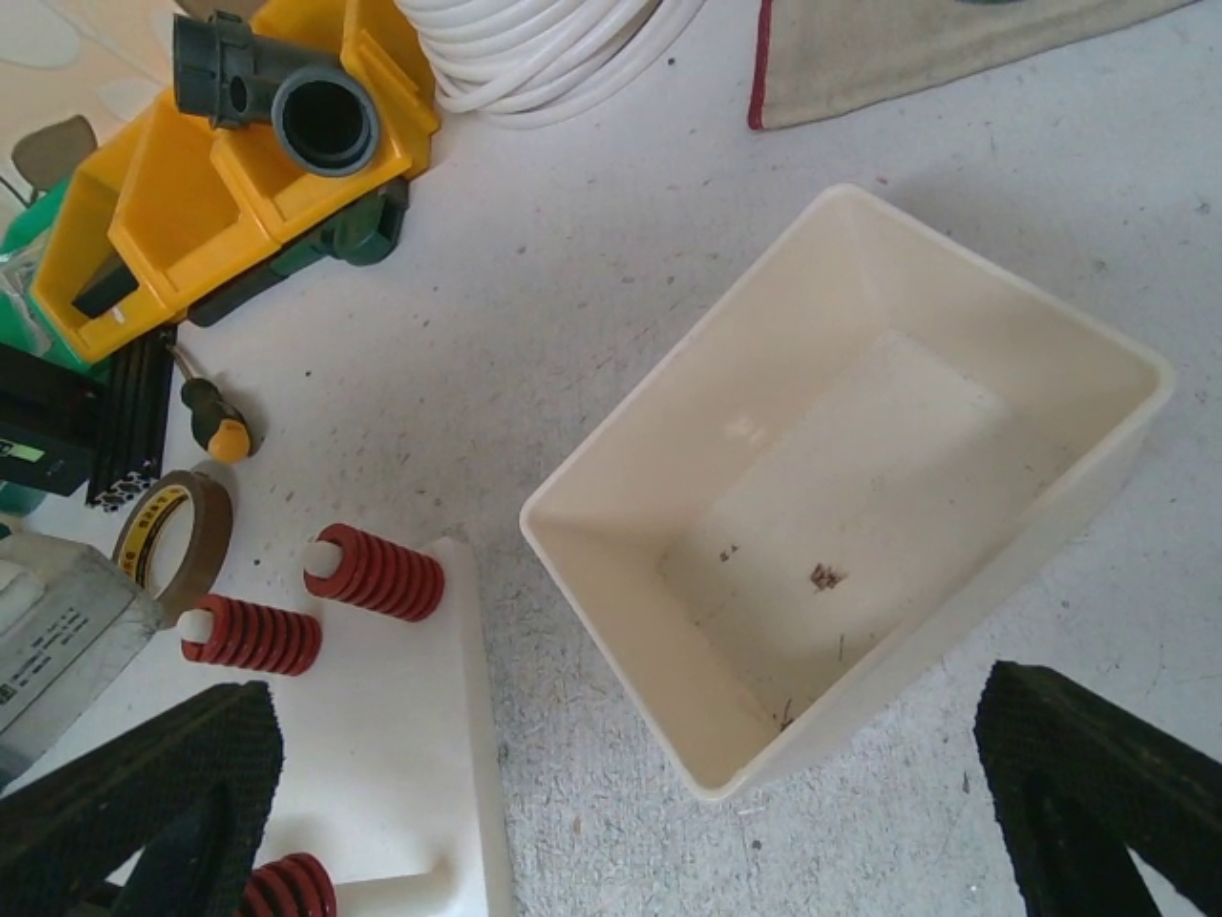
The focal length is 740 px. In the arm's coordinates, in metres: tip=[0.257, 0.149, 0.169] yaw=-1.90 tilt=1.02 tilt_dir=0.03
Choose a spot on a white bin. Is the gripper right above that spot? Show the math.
White bin: pixel (888, 425)
Going straight down, the gripper lands at: (893, 772)
Gap right in the picture ≈ 0.017 m
Gap up in the picture ≈ 0.110 m
Picture right, in the arm's axes = (cos(yaw), sin(yaw)) = (cos(-1.90), sin(-1.90)) = (-0.323, -0.946)
Picture up, in the arm's axes = (-sin(yaw), cos(yaw)) = (0.946, -0.323)
Move = gap right × picture right + gap up × picture up = 0.017 × (-0.323, -0.946) + 0.110 × (0.946, -0.323) = (0.099, -0.052) m
Goal = tip + move = (0.257, 0.149) + (0.099, -0.052) = (0.356, 0.097) m
Distance to move = √(0.099² + (-0.052)²) = 0.112 m
Lined up (within 0.02 m)? 0.112 ≥ 0.02, so no
